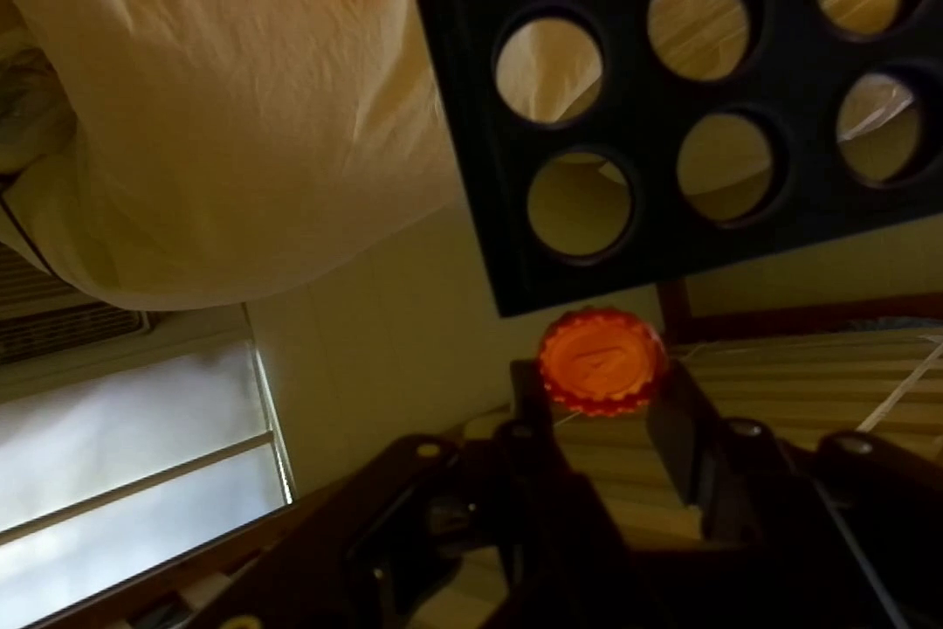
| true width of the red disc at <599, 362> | 32 millimeters |
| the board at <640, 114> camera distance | 142 millimeters |
